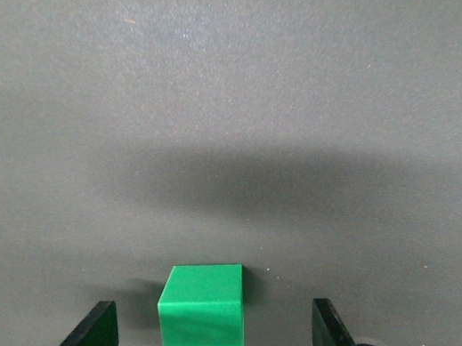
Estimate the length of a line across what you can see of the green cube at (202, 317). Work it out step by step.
Physical size ≈ 3.5 cm
Endpoints: (160, 319), (242, 317)
Size in pixels = √((242 − 160)² + (319 − 317)²) = 82 px
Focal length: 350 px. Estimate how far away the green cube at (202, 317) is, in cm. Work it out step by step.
Depth = focal length × physical size / size in pixels = 350 × 3.5 / 82 = 14.9 cm
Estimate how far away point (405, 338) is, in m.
0.184
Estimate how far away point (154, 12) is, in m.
0.145
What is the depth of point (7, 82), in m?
0.153
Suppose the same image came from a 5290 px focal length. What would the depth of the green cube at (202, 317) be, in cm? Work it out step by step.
Depth = focal length × physical size / size in pixels = 5290 × 3.5 / 82 = 225.8 cm
